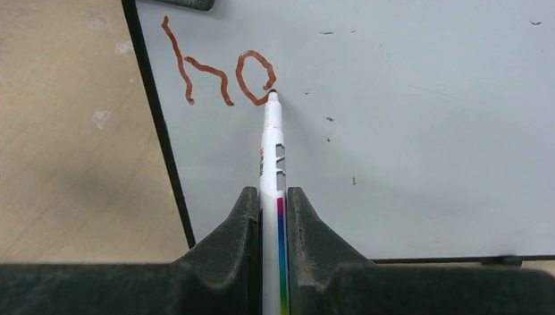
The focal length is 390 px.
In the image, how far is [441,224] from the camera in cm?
25.7

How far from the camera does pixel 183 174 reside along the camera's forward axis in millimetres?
237

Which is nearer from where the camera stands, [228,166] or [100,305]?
[100,305]

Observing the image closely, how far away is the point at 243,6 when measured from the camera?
0.559 ft

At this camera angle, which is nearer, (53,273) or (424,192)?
(53,273)

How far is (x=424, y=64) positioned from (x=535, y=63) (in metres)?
0.05

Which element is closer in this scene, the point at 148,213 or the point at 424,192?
the point at 424,192

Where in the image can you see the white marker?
(272, 158)

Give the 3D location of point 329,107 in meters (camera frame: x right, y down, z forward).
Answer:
(0.027, -0.026, 0.204)

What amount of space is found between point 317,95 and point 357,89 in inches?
0.79

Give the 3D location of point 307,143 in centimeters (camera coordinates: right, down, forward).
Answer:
(1.7, -0.8, 21.9)

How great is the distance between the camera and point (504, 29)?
174 millimetres

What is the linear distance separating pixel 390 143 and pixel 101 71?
264 millimetres

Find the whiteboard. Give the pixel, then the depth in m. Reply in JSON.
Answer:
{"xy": [473, 114], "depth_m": 0.204}

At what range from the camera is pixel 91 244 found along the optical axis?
1.017 feet

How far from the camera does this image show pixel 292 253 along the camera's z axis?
0.09 meters

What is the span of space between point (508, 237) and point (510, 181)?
0.06 metres

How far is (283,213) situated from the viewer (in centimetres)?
11.6

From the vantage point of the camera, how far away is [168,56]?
189 millimetres
